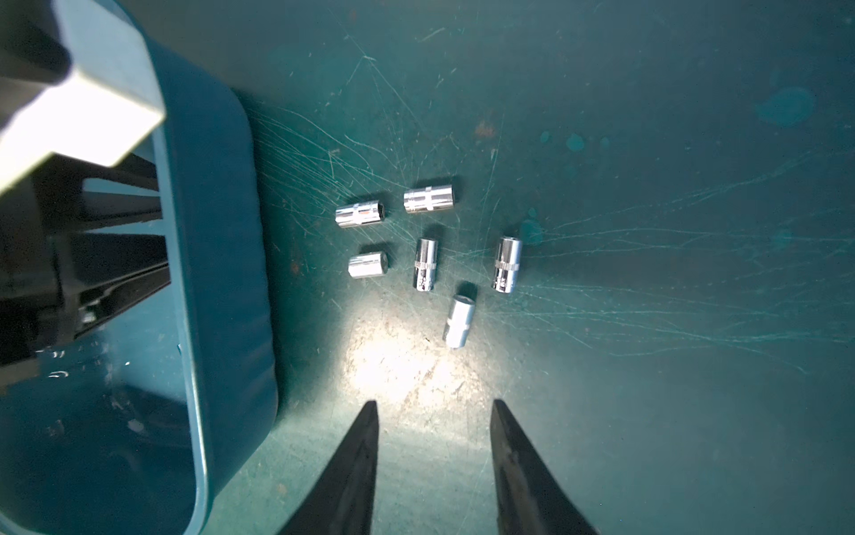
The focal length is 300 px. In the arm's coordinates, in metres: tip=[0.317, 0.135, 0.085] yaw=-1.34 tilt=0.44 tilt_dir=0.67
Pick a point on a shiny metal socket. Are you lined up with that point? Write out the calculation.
Shiny metal socket: at (509, 253)
Going straight down, the gripper lands at: (452, 351)
Gap right in the picture ≈ 0.028 m
Gap up in the picture ≈ 0.050 m
Picture right, in the arm's axes = (cos(yaw), sin(yaw)) = (cos(-1.34), sin(-1.34)) = (0.229, -0.973)
Picture up, in the arm's axes = (-sin(yaw), cos(yaw)) = (0.973, 0.229)
Move = gap right × picture right + gap up × picture up = 0.028 × (0.229, -0.973) + 0.050 × (0.973, 0.229) = (0.055, -0.016) m
Goal = tip + move = (0.317, 0.135) + (0.055, -0.016) = (0.372, 0.119) m
Length of the move = √(0.055² + (-0.016)²) = 0.057 m
Lined up (within 0.02 m)? 0.057 ≥ 0.02, so no
